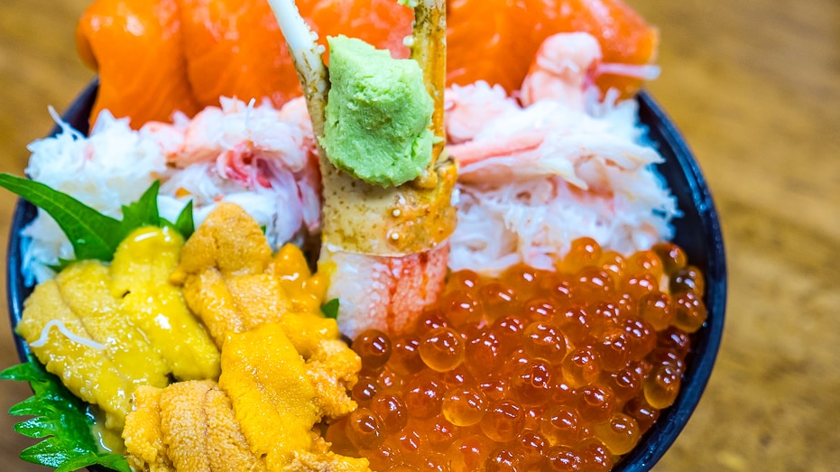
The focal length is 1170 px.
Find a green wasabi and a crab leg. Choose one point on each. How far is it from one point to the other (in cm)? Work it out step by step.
Green wasabi: pixel (376, 115), depth ≈ 21.0 cm
Crab leg: pixel (298, 43), depth ≈ 21.3 cm
Offset in the image plane ≈ 2.0 cm
Depth offset = 21.3 - 21.0 = 0.3 cm
Total distance = sqrt(offset in the image plane^2 + depth offset^2) = sqrt(2.0^2 + 0.3^2) = 2.0 cm
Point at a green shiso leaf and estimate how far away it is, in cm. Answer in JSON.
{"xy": [95, 223], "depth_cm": 22.7}
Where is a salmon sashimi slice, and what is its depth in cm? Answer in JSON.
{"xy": [531, 14], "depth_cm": 25.1}
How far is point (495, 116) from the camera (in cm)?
24.4
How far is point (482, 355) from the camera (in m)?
0.216
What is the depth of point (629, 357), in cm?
21.6
